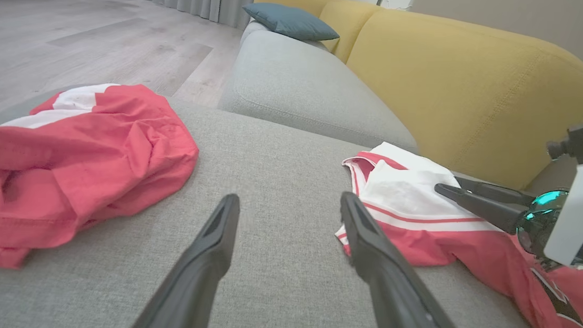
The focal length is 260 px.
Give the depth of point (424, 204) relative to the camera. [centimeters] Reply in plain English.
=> Along the camera's viewing axis, point (424, 204) is 27 cm out.
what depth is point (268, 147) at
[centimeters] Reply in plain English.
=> In this image, the depth of point (268, 147) is roughly 35 cm.
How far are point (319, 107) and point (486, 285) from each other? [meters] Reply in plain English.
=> The real-world distance between point (319, 107) and point (486, 285) is approximately 0.50 m.
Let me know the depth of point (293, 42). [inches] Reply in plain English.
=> The estimated depth of point (293, 42) from the camera is 53 in.
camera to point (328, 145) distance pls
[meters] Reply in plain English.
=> Point (328, 145) sits 0.43 m from the camera.
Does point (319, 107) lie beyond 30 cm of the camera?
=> yep
